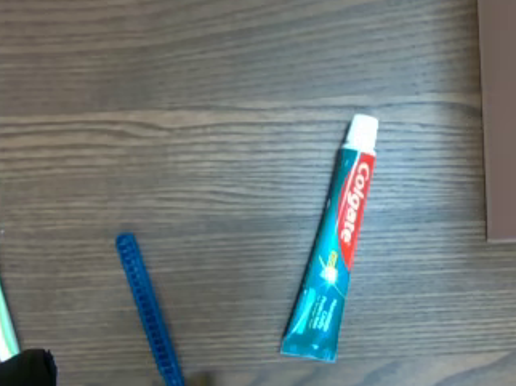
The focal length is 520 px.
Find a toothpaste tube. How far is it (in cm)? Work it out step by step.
Pixel: (310, 337)
Edge pixels: (307, 357), (356, 114)
Span in the image = √((356 − 307)² + (357 − 114)²) = 248 px
Actual span ≈ 14.5 cm
Distance from the camera = focal length × actual span ÷ span in the image = 520 × 14.5 ÷ 248 = 30.4 cm
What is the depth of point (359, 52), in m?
0.335
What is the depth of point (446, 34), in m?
0.340
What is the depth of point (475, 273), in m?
0.322
